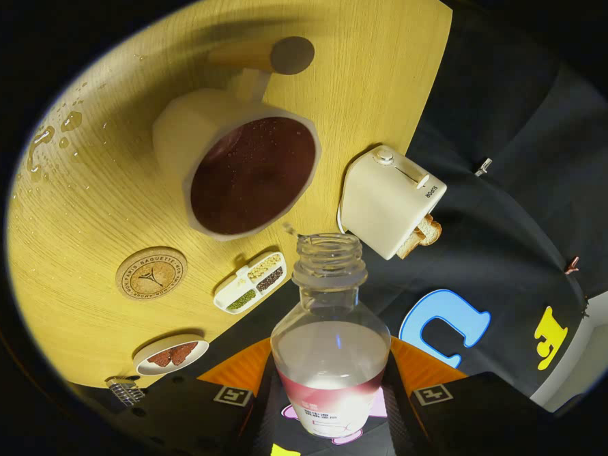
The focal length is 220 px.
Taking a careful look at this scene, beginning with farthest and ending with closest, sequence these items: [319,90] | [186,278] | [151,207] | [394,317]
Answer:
[394,317]
[186,278]
[319,90]
[151,207]

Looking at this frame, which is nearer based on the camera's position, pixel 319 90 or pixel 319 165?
pixel 319 90

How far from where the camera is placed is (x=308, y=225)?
0.46m

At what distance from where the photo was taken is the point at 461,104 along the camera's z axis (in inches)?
24.80

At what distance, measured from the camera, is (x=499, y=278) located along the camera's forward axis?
55.9 cm

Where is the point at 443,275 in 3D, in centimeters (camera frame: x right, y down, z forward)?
(44.4, 17.1, 60.4)

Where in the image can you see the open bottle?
[330,343]

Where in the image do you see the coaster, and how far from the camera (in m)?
[151,274], 0.207 m

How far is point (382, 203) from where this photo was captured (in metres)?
0.35

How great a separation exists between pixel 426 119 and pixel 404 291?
877 millimetres

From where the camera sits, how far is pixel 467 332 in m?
0.50

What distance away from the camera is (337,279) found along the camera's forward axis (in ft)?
0.29

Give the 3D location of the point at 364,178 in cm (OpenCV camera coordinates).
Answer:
(9.9, -9.7, 36.0)

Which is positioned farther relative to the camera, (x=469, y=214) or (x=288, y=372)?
(x=469, y=214)

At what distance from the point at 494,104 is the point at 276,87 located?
97.6cm

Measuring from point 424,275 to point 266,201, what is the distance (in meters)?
0.65

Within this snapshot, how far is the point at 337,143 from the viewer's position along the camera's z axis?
318 millimetres

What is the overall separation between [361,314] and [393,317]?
0.58 metres

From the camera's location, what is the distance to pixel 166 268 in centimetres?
22.5

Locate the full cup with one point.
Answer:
(248,176)
